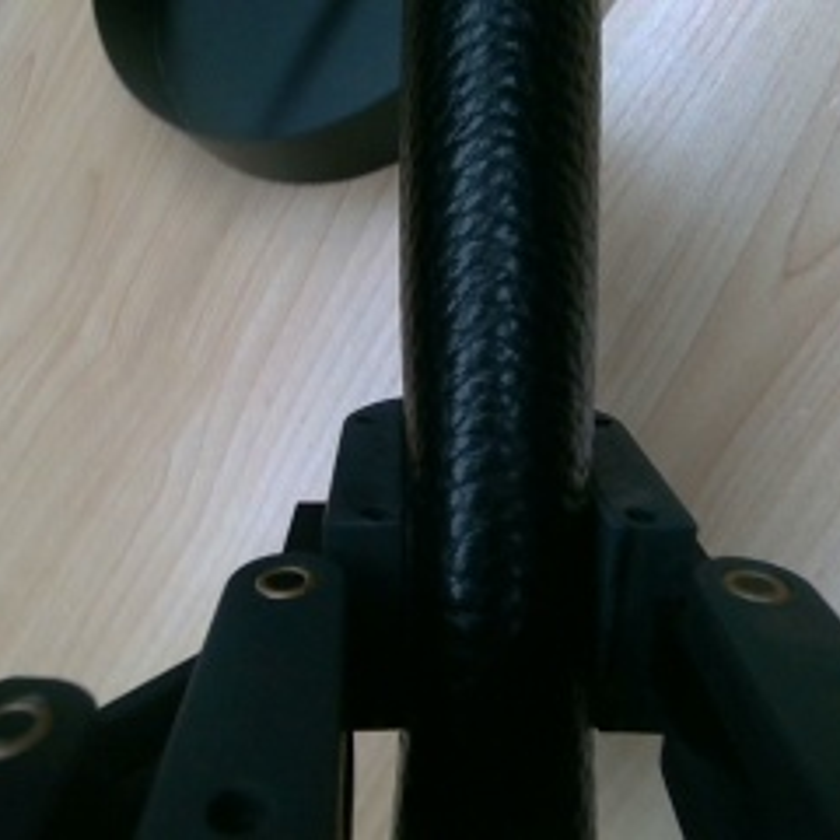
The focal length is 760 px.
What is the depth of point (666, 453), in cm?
18.9
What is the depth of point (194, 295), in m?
0.250
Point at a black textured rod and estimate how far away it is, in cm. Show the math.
Pixel: (498, 264)
Edge pixels: (408, 419), (594, 420)
Size in the image = sqrt((594 - 408)**2 + (420 - 419)**2) = 186 px
Actual size ~ 2.1 cm
Depth = focal length * actual size / size in the image = 760 * 2.1 / 186 = 8.6 cm
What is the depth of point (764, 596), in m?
0.072
